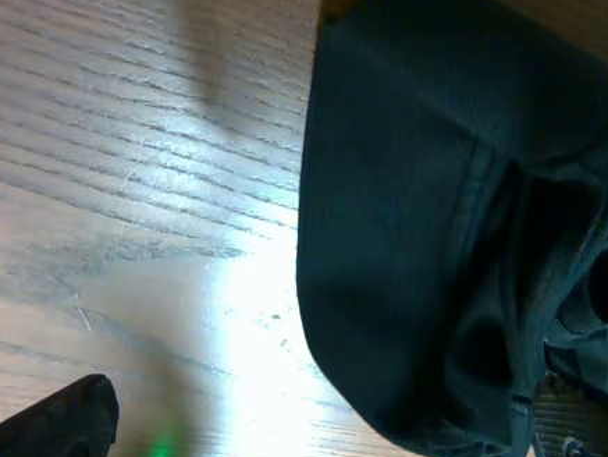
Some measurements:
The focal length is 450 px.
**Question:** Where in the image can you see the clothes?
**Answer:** <462, 236>

